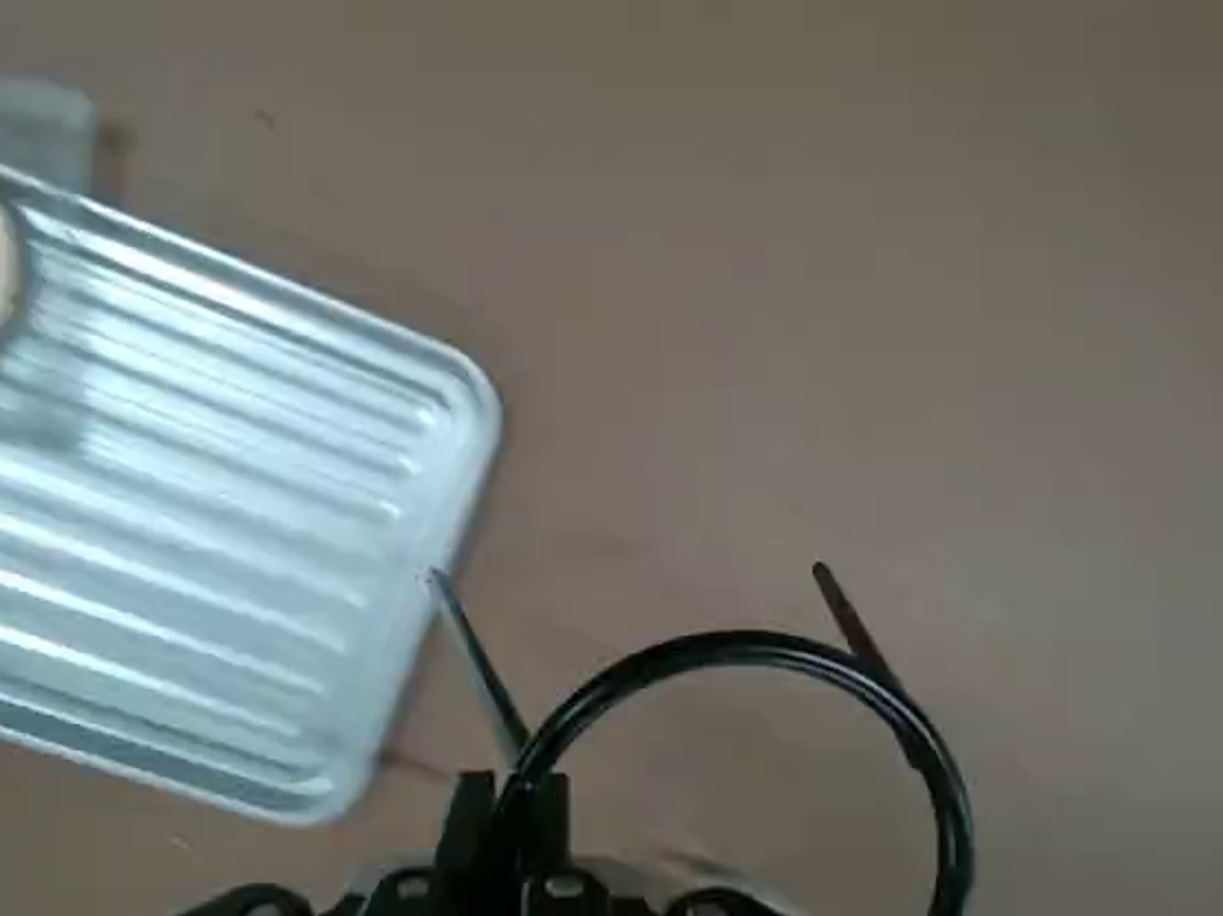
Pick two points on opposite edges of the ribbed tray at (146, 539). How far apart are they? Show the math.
Actual span ~ 19.8 cm
Edge pixels: (45, 748), (235, 261)
Span in pixels = sqrt((235 - 45)**2 + (748 - 261)**2) = 523 px
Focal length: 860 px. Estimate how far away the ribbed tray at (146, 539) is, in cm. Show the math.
Distance from the camera = focal length * actual span / span in pixels = 860 * 19.8 / 523 = 32.6 cm
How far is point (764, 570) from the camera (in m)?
0.366
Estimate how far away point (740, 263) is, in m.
0.355
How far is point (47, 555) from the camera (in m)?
0.326
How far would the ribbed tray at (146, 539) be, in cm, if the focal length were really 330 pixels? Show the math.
Distance from the camera = focal length * actual span / span in pixels = 330 * 19.8 / 523 = 12.5 cm
